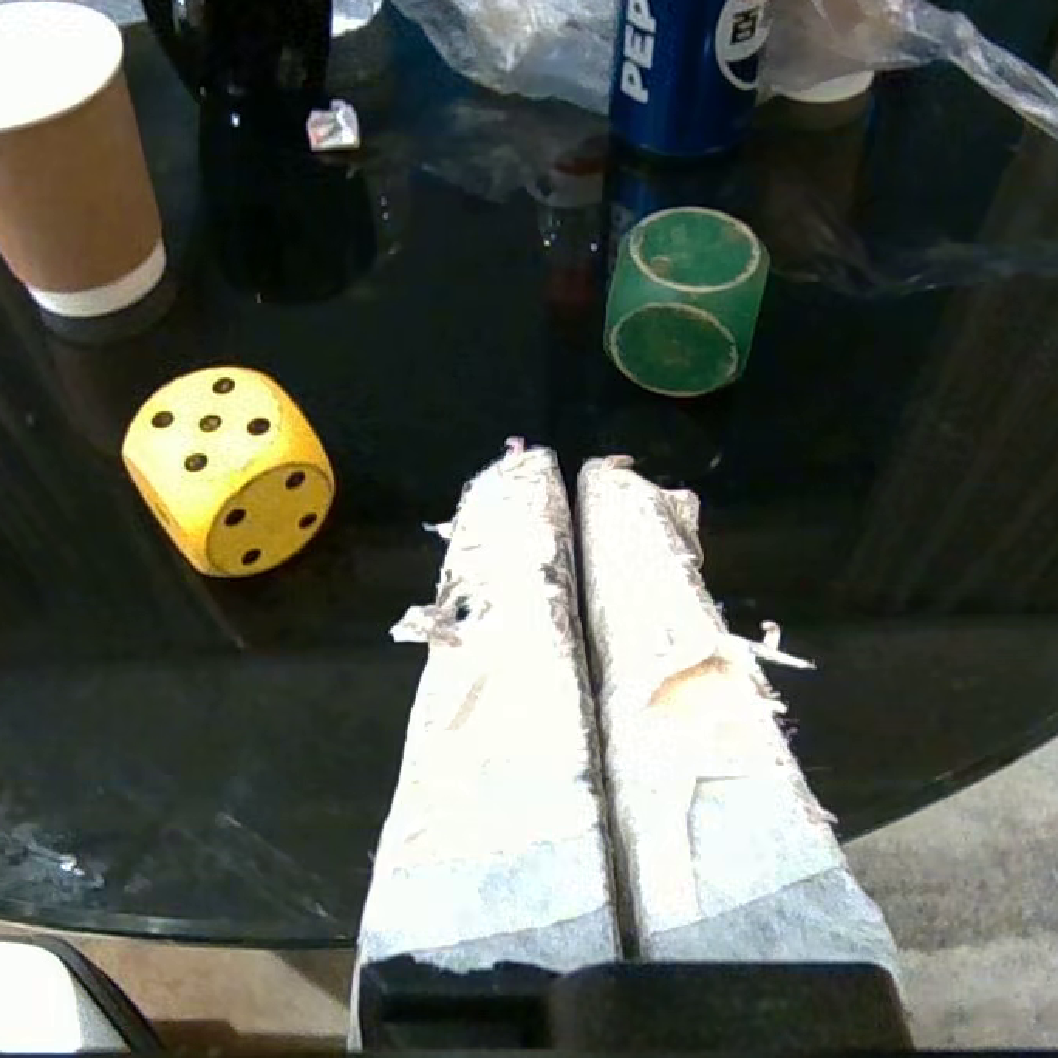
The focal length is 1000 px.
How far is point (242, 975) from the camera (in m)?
0.672
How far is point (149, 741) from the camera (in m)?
0.299
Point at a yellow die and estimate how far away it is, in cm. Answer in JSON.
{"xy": [231, 470], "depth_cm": 29.3}
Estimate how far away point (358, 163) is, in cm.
45.8
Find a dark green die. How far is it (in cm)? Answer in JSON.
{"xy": [685, 300], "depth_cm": 33.1}
